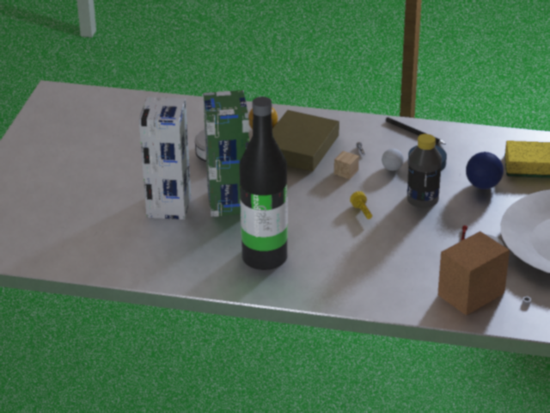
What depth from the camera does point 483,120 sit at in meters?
4.165

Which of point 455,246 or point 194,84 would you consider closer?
point 455,246

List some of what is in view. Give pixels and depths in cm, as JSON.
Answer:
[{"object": "ball", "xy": [392, 159], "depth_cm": 249.8}, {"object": "bolt", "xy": [360, 203], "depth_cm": 241.0}]

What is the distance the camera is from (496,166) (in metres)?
2.435

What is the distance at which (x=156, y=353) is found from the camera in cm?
333.9

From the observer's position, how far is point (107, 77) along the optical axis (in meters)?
4.390

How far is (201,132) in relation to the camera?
257.1 cm

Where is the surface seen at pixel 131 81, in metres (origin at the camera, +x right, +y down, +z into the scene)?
(-0.449, -0.392, 4.371)

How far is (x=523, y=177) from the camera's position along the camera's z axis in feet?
8.211

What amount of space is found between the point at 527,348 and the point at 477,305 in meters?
0.105

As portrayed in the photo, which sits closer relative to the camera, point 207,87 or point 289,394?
point 289,394

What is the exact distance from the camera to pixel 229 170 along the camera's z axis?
236.3cm

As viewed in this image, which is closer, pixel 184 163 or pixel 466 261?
pixel 466 261

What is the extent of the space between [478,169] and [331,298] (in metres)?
0.393

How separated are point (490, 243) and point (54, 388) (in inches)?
54.96

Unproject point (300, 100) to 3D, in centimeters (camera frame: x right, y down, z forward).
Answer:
(7.8, -32.5, 427.0)

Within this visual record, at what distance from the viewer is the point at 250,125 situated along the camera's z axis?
2.607 meters

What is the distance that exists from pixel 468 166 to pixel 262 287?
0.457 m
